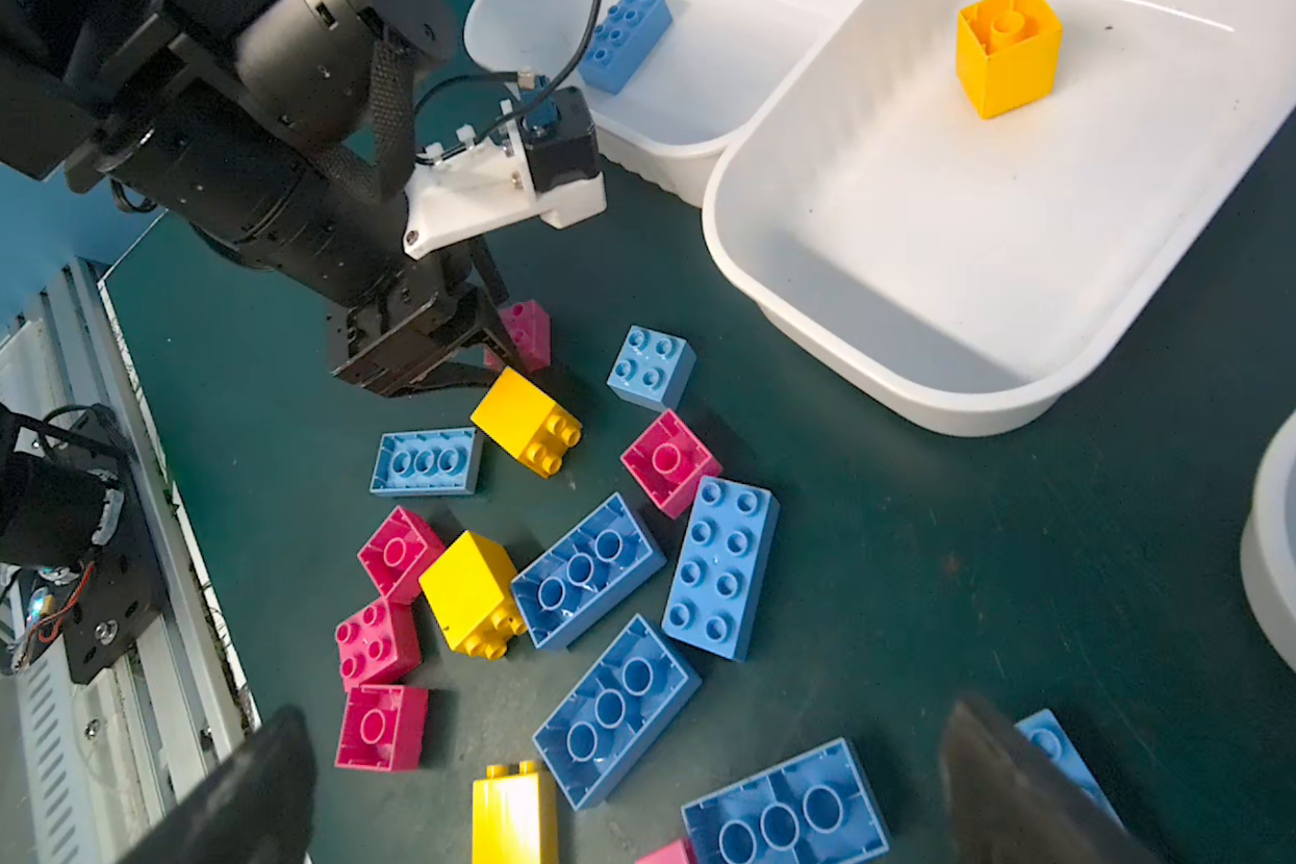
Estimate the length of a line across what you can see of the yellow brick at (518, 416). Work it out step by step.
Actual span ≈ 4.9 cm
Edge pixels: (488, 393), (565, 452)
Apparent span = sqrt((565 - 488)^2 + (452 - 393)^2) = 97 px
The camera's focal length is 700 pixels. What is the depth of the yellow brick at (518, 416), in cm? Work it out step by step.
Depth = focal length * actual span / apparent span = 700 * 4.9 / 97 = 35.4 cm
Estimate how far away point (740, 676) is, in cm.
28.4
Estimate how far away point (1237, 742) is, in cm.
21.9
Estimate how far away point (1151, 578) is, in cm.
24.5
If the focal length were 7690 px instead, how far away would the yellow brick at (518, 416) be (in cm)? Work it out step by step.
Depth = focal length * actual span / apparent span = 7690 * 4.9 / 97 = 388.5 cm
